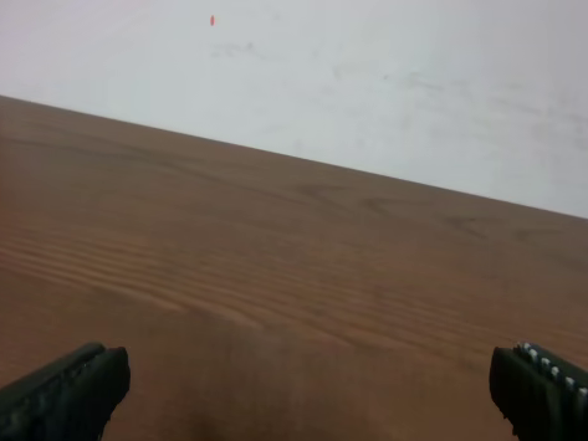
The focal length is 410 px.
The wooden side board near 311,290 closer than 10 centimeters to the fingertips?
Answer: No
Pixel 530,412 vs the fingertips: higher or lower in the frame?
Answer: Lower
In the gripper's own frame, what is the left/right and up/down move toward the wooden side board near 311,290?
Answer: Left by 0.1 centimeters; down by 15.3 centimeters
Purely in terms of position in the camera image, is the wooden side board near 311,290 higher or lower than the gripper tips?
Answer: Higher
